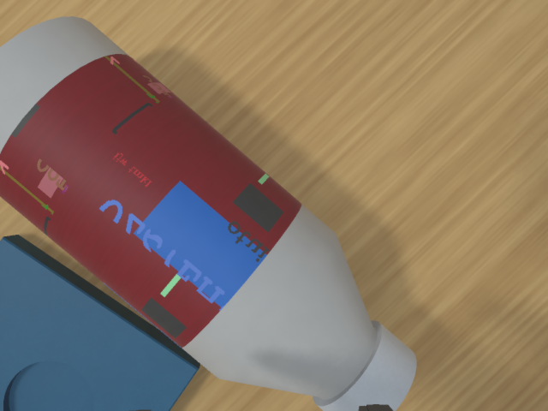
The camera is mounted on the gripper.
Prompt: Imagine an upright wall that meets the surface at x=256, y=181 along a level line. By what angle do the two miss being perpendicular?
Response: approx. 60°

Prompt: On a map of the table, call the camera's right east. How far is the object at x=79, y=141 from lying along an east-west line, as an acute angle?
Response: approx. 41°

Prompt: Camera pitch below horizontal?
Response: approx. 88°

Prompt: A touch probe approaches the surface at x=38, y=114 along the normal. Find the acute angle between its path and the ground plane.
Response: approx. 89°

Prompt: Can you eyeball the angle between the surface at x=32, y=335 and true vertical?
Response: approx. 90°

